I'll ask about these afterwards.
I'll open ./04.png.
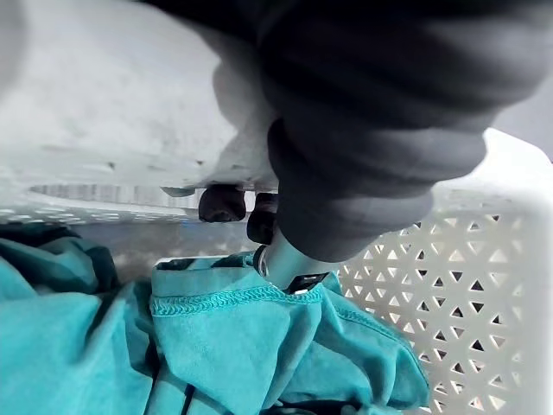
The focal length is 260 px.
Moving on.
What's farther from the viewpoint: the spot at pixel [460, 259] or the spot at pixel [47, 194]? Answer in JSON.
{"result": "spot at pixel [460, 259]"}
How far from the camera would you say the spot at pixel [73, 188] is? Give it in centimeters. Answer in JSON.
{"result_cm": 7.3}
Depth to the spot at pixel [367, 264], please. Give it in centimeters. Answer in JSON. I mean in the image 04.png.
{"result_cm": 21.0}
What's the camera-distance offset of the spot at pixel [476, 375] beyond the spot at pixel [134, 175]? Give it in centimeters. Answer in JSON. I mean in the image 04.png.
{"result_cm": 8.6}
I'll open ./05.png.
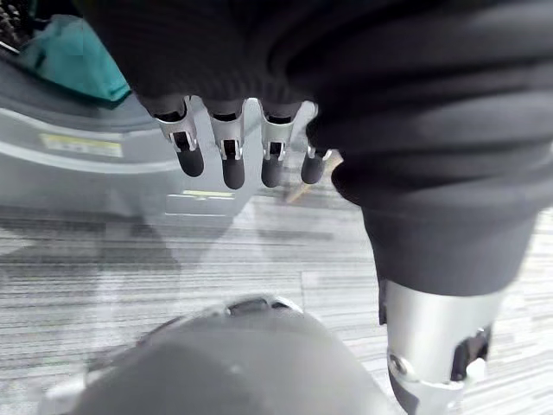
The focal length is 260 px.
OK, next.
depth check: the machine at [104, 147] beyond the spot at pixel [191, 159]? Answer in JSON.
{"result": true}
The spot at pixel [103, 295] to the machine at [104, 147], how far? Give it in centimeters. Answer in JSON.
{"result_cm": 30.9}
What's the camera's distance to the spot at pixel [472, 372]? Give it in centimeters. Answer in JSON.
{"result_cm": 6.7}
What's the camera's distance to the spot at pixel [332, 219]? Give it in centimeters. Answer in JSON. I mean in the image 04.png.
{"result_cm": 6.3}
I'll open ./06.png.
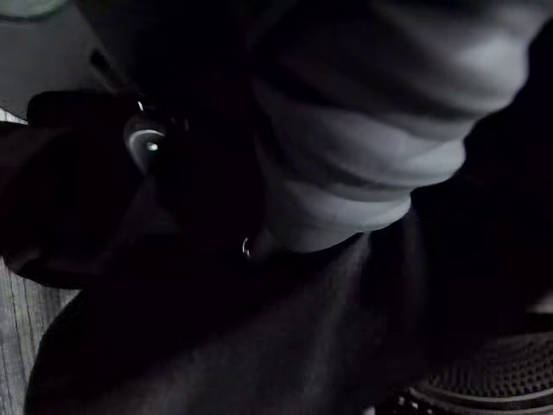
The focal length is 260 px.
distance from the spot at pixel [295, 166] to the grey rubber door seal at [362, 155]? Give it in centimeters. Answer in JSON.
{"result_cm": 1.7}
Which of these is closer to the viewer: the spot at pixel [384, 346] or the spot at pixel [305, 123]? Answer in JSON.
{"result": "spot at pixel [305, 123]"}
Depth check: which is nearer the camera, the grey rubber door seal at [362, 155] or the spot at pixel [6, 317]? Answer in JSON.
{"result": "grey rubber door seal at [362, 155]"}
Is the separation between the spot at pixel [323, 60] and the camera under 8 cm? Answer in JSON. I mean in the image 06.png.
{"result": true}
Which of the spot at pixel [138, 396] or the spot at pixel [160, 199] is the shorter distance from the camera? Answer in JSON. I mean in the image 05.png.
{"result": "spot at pixel [138, 396]"}
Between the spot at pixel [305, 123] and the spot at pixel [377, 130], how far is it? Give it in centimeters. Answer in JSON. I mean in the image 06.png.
{"result_cm": 1.7}
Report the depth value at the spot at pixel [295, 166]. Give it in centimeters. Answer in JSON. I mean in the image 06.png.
{"result_cm": 6.7}
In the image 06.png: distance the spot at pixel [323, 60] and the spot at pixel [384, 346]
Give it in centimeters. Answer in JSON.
{"result_cm": 8.2}
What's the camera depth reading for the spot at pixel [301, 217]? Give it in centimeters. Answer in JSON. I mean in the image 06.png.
{"result_cm": 7.0}
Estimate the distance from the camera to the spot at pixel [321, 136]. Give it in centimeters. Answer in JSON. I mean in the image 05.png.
{"result_cm": 6.1}
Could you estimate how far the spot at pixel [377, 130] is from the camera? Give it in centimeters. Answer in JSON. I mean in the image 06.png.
{"result_cm": 6.1}
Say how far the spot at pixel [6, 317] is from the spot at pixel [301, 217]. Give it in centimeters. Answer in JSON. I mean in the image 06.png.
{"result_cm": 60.5}
